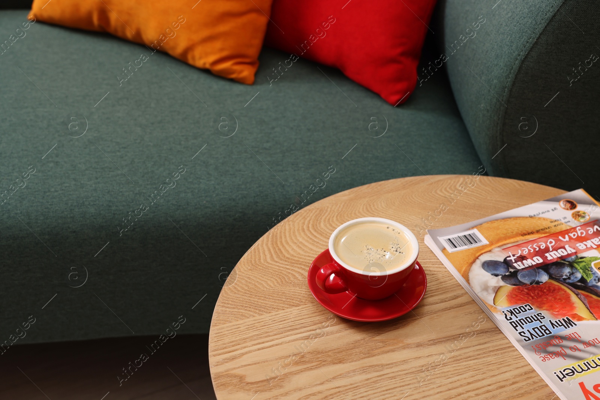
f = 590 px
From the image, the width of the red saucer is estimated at 13.1 cm.
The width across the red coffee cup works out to 9.5 cm.
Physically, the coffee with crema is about 9.5 cm in length.
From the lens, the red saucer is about 70.0 cm away.
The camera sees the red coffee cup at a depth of 66.1 cm.
